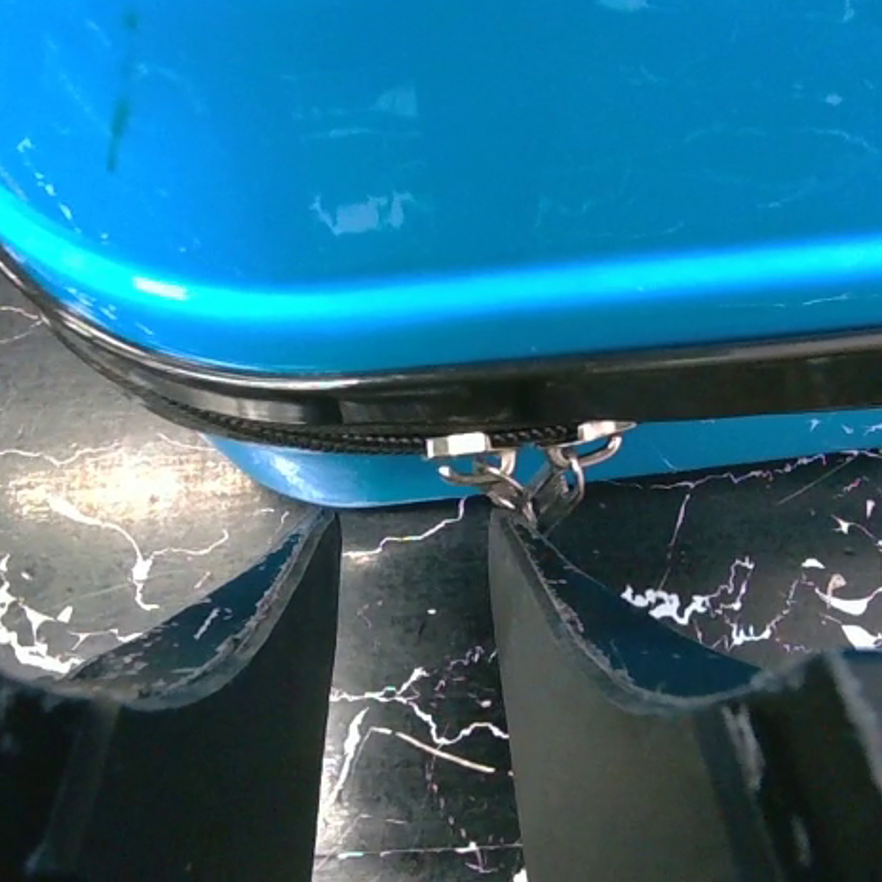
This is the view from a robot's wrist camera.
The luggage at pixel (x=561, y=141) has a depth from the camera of 7.3 cm.
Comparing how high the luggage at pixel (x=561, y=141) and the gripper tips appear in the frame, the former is higher.
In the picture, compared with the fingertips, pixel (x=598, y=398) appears higher.
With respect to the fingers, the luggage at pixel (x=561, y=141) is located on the right.
